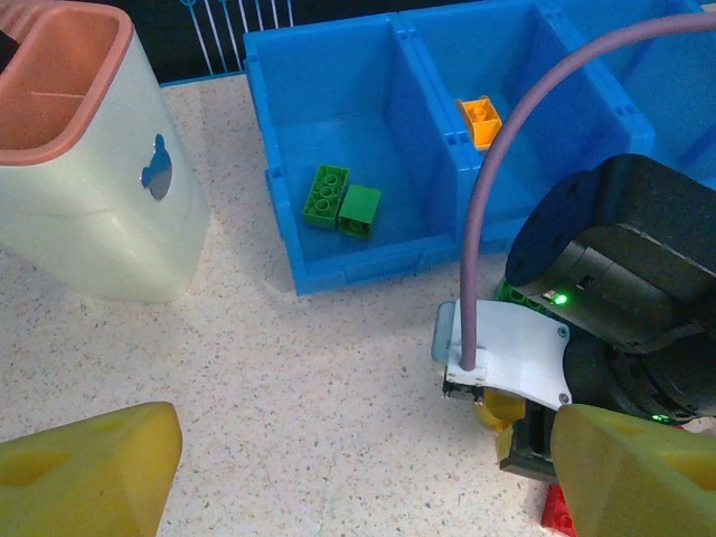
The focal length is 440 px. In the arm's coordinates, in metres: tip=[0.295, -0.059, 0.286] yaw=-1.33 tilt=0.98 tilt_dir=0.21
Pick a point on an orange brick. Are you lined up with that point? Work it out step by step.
Orange brick: at (481, 120)
Spot straight below the gripper: (349, 486)
Gap right in the image ≈ 0.135 m
Gap up in the image ≈ 0.349 m
Image right, in the arm's axes = (cos(yaw), sin(yaw)) = (cos(-1.33), sin(-1.33)) = (0.238, -0.971)
Image up, in the arm's axes = (-sin(yaw), cos(yaw)) = (0.971, 0.238)
Move = gap right · image right + gap up · image up = 0.135 · (0.238, -0.971) + 0.349 · (0.971, 0.238) = (0.371, -0.048) m
New position = tip + move = (0.295, -0.059) + (0.371, -0.048) = (0.666, -0.107) m
Distance to move = √(0.371² + (-0.048)²) = 0.374 m
Lined up (within 0.02 m)? 0.374 ≥ 0.02, so no
